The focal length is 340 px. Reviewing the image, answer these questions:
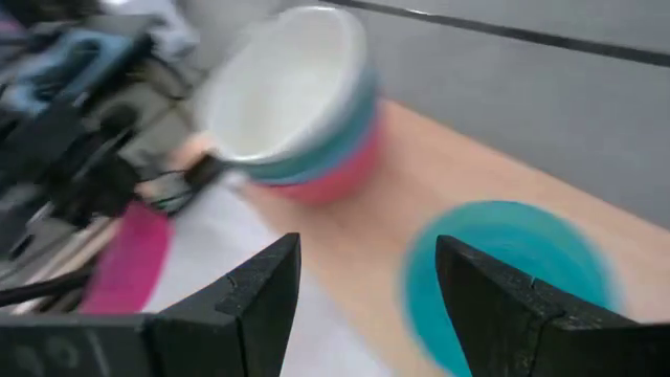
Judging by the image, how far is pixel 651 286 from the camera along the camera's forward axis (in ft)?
0.714

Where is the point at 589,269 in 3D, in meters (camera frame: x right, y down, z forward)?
(0.143, 0.046, 0.190)

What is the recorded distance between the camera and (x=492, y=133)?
1406 mm

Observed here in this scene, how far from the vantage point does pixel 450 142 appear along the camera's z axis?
1.103 feet

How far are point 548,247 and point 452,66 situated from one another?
1.692m

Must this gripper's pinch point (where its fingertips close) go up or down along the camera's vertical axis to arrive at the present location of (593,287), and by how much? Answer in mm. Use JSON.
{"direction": "down", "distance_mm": 36}

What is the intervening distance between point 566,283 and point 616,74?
5.262 feet

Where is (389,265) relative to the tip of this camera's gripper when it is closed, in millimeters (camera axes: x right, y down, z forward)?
(35, 50, 192)

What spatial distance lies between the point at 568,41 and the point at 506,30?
0.300 metres

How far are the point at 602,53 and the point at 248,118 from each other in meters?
1.719

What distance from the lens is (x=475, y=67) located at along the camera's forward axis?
164.2cm

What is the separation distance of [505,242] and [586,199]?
96mm

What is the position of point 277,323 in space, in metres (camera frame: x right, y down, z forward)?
(-0.015, 0.032, 0.080)

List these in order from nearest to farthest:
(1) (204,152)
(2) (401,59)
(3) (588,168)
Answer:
(1) (204,152) → (3) (588,168) → (2) (401,59)

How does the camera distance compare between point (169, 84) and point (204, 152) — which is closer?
point (204, 152)

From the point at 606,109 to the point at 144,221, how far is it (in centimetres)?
158.1

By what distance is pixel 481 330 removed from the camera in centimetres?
7.8

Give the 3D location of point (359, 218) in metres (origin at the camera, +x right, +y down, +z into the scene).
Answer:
(0.020, 0.029, 0.339)

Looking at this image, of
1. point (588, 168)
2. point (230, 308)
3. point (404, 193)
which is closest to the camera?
point (230, 308)

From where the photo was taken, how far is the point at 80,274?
23.70 inches

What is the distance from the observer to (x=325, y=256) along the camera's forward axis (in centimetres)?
33.2

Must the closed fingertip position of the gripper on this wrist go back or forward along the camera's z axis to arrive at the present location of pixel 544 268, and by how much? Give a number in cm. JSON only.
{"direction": "forward", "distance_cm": 9.7}

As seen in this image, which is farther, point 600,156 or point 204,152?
point 600,156

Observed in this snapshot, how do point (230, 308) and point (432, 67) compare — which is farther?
point (432, 67)

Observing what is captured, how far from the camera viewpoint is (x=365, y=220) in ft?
1.098

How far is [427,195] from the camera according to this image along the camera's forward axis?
0.319m

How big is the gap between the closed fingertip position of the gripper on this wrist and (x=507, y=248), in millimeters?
150
